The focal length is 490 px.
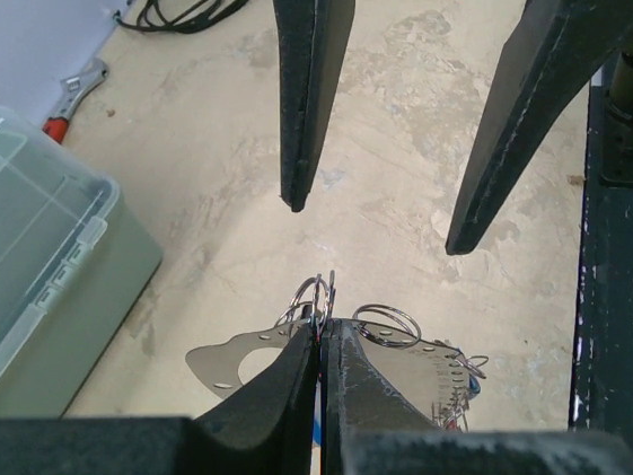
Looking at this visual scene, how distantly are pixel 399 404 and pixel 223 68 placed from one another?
0.656 meters

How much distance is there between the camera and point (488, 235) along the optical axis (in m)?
0.434

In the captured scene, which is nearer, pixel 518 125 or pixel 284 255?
pixel 518 125

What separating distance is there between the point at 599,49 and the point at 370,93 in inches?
20.16

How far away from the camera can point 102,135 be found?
0.666 meters

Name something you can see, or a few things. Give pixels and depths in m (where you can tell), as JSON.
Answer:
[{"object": "keyring", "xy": [229, 362]}, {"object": "table", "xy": [410, 108], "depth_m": 0.541}]

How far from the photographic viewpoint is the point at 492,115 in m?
0.098

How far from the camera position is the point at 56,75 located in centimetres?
75.6

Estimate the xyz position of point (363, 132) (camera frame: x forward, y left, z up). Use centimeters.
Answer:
(54.1, -5.4, 11.7)

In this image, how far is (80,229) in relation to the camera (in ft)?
1.350

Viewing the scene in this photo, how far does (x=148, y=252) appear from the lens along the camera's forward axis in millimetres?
495

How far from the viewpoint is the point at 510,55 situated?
9.6cm

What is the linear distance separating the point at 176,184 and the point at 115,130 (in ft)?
0.512

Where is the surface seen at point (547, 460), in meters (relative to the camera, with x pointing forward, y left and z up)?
(0.032, -0.016, -0.016)

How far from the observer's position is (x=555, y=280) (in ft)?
1.293

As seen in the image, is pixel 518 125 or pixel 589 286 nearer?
pixel 518 125

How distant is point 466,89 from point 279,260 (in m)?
0.283

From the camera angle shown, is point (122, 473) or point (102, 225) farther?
point (102, 225)
